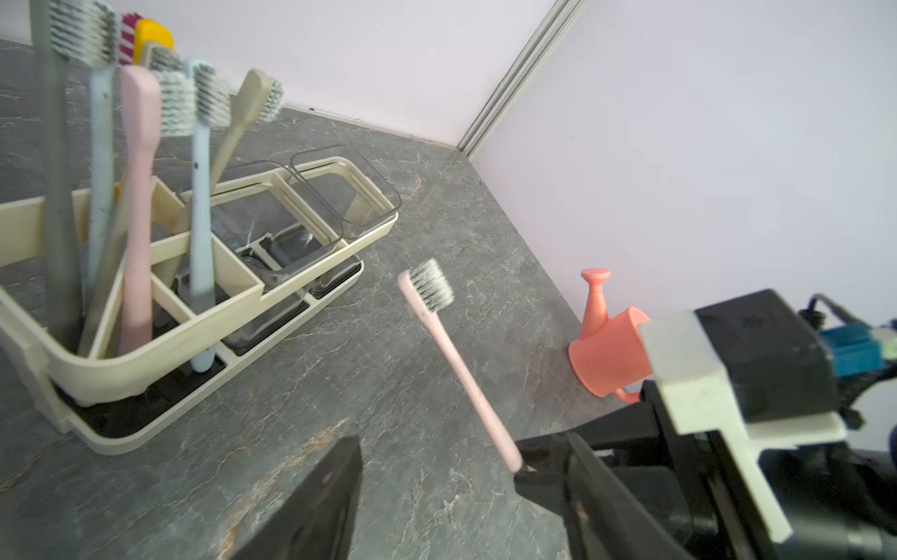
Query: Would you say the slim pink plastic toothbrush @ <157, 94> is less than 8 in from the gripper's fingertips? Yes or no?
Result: Yes
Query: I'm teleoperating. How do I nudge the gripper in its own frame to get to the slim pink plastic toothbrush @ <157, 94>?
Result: 3.6 in to the left, 3.6 in up, 1.9 in forward
